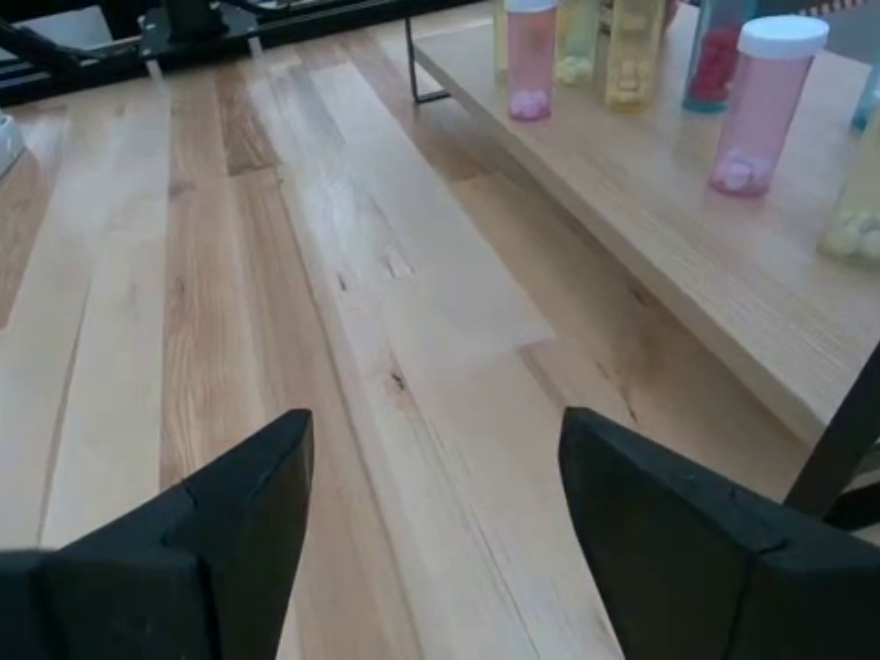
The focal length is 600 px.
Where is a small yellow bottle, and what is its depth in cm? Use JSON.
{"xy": [635, 90], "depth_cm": 31.0}
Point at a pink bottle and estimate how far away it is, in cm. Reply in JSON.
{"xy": [781, 39], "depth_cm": 20.2}
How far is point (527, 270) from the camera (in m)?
0.300
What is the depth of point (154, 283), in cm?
33.6
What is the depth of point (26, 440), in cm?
25.7
